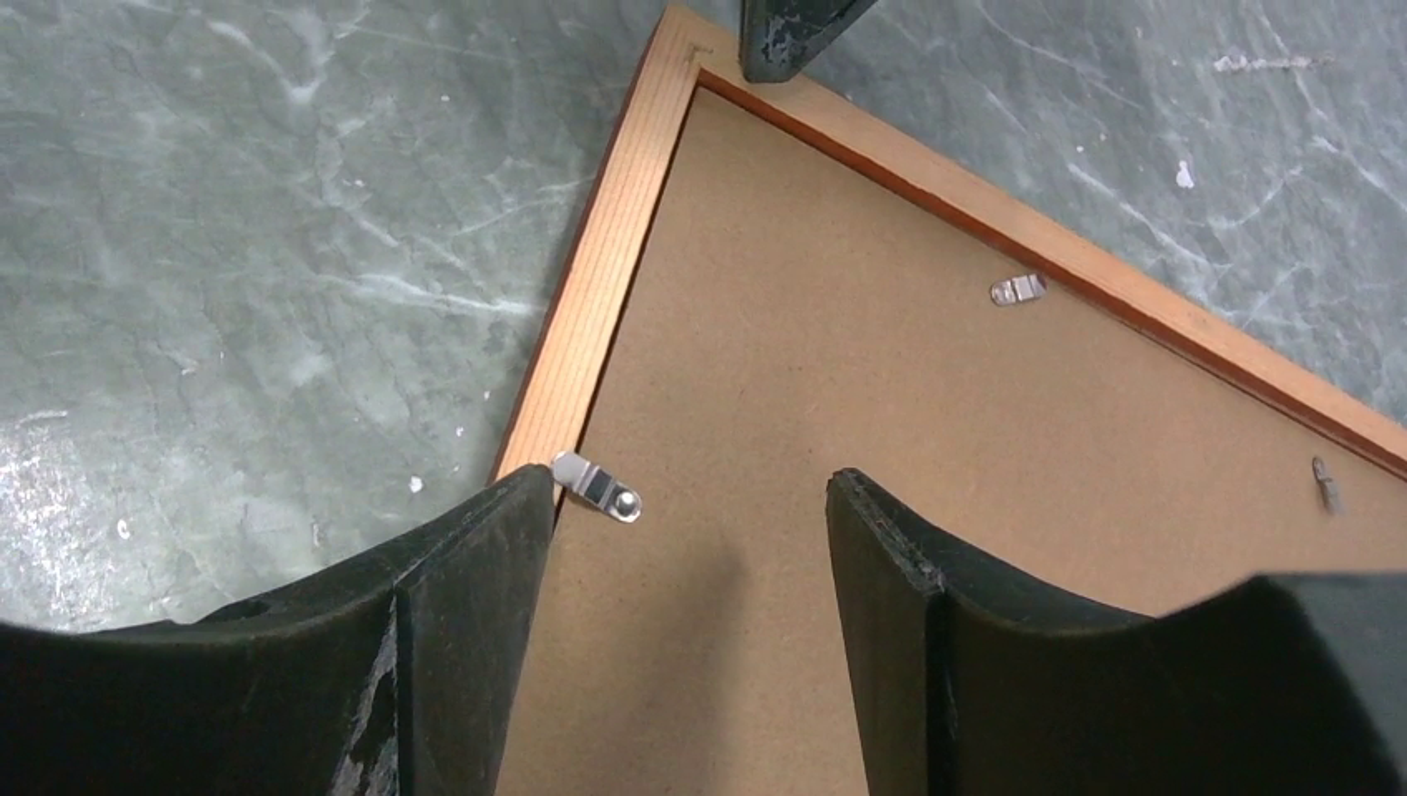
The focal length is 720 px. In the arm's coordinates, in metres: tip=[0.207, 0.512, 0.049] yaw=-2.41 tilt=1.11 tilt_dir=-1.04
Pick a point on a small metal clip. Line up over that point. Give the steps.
Small metal clip: at (593, 485)
Where the gripper would land: (655, 491)
Gap right in the picture ≈ -0.016 m
Gap up in the picture ≈ 0.001 m
Picture right, in the arm's axes = (cos(yaw), sin(yaw)) = (cos(-2.41), sin(-2.41)) = (-0.744, -0.668)
Picture up, in the arm's axes = (-sin(yaw), cos(yaw)) = (0.668, -0.744)
Move = gap right × picture right + gap up × picture up = -0.016 × (-0.744, -0.668) + 0.001 × (0.668, -0.744) = (0.013, 0.010) m
New position = tip + move = (0.207, 0.512) + (0.013, 0.010) = (0.220, 0.522) m
Length of the move = √(0.013² + 0.010²) = 0.016 m
Lined up to begin with (within 0.02 m)? 0.016 < 0.02, so yes
